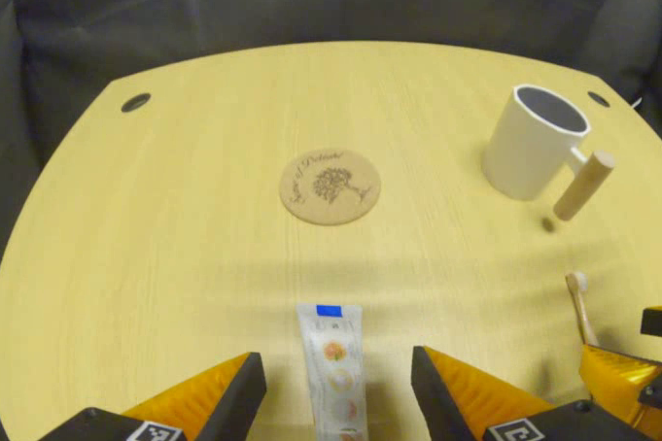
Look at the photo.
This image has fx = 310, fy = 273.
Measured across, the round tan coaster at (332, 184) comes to 93 millimetres.
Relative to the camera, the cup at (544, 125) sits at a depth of 202 millimetres.
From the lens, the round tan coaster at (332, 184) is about 288 millimetres away.
